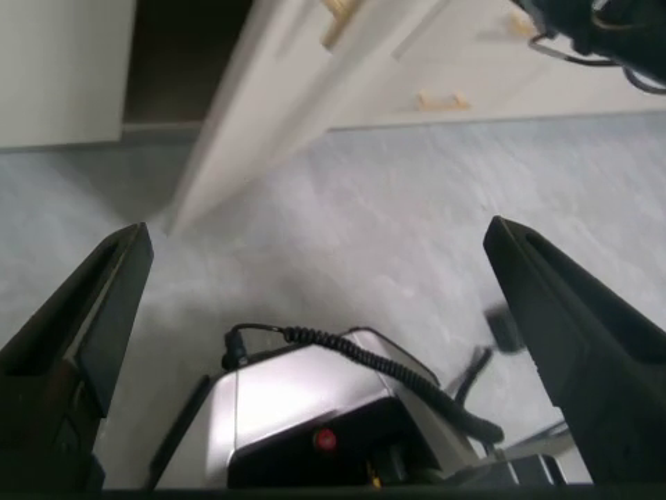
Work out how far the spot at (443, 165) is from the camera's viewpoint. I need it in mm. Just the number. 1162
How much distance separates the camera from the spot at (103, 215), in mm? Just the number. 728
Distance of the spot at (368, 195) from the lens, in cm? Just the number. 102.3
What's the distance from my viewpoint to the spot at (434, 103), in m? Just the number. 0.936
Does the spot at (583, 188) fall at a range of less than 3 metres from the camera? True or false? true
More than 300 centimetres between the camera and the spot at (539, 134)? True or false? false
